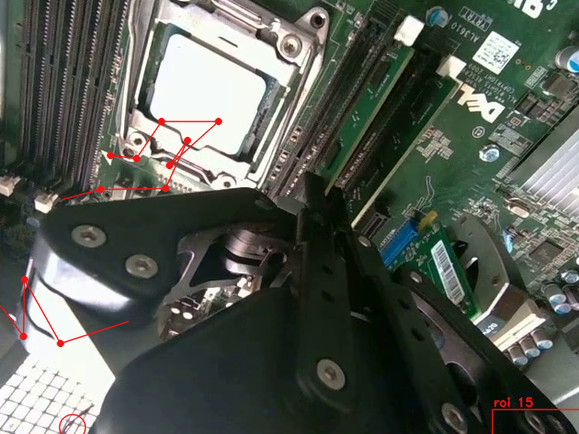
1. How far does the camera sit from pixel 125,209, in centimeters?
9 centimetres
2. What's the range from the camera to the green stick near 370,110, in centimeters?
15 centimetres
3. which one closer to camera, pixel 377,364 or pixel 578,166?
pixel 377,364
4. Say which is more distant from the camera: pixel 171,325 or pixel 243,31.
pixel 171,325
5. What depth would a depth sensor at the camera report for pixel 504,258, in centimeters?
13 centimetres
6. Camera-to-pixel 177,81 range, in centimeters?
15 centimetres
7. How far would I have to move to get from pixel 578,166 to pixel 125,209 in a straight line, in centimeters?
17 centimetres
